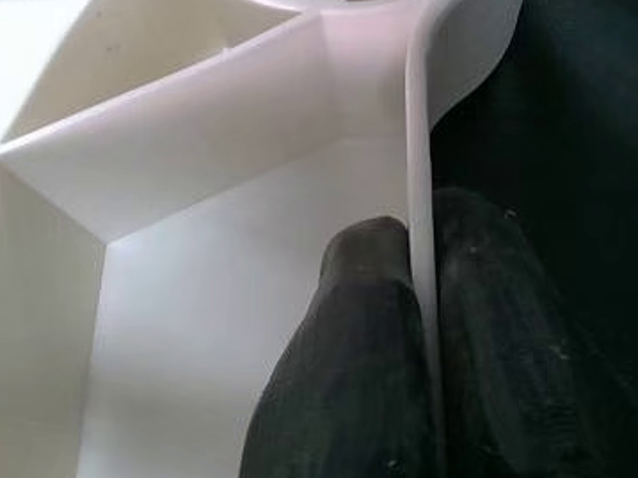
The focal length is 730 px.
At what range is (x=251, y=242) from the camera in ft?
0.46

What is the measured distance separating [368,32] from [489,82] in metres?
0.05

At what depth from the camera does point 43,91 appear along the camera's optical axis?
13.1 centimetres

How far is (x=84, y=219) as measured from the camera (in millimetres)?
141

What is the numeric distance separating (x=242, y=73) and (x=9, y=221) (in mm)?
46

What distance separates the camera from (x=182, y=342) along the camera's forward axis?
0.14 m

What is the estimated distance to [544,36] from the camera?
15.4cm

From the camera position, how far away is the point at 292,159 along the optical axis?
139 mm

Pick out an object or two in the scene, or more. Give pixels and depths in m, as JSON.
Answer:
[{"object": "tabletop", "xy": [633, 173], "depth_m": 0.141}]

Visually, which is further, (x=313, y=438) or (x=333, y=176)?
(x=333, y=176)

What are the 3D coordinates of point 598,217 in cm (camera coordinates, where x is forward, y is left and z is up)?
(13.9, -5.5, 0.4)

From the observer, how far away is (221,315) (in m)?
0.14

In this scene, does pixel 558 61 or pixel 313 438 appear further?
pixel 558 61

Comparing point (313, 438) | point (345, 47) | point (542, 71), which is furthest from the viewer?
point (542, 71)

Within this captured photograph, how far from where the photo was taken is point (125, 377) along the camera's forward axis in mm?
139

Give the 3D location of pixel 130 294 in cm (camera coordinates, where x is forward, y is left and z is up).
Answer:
(14.5, 3.7, -1.1)

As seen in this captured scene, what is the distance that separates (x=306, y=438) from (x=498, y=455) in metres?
0.01

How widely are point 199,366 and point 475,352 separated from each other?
0.262 ft
